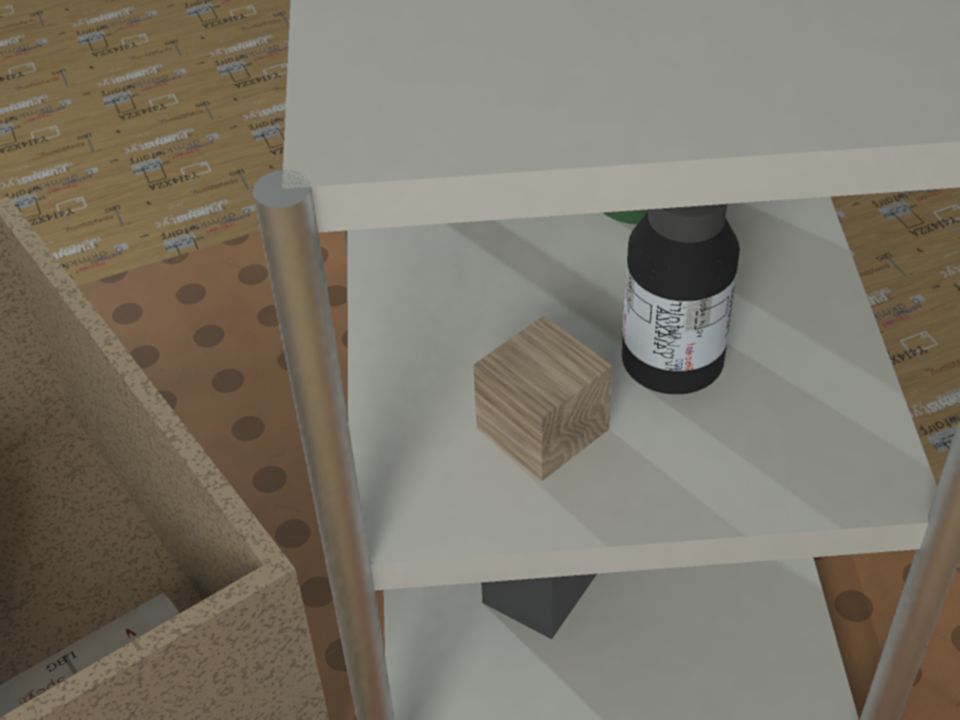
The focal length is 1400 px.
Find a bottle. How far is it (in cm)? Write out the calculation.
Pixel: (679, 297)
Edges: (625, 294), (732, 301)
Apparent size = √((732 - 625)² + (301 - 294)²) = 107 px
Real size ≈ 4.3 cm
Depth = focal length × real size / apparent size = 1400 × 4.3 / 107 = 56.3 cm
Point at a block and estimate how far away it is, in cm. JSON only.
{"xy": [542, 397], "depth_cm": 53.9}
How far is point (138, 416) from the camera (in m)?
0.666
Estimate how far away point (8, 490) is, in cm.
82.3
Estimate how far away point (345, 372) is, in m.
0.883
